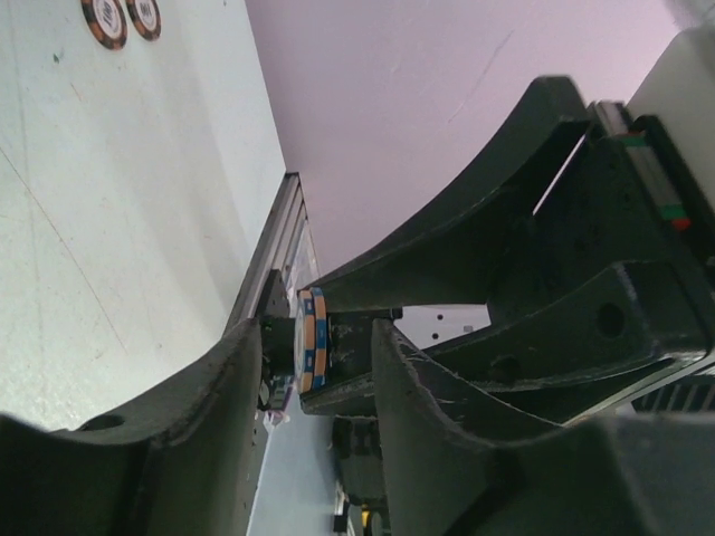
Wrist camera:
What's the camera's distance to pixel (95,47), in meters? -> 0.268 meters
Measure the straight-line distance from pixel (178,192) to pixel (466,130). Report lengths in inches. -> 17.5 inches
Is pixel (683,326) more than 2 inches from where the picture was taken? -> yes
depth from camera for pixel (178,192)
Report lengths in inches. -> 14.2 inches
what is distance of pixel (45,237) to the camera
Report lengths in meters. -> 0.221 meters
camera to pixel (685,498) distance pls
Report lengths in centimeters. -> 3.2 centimeters
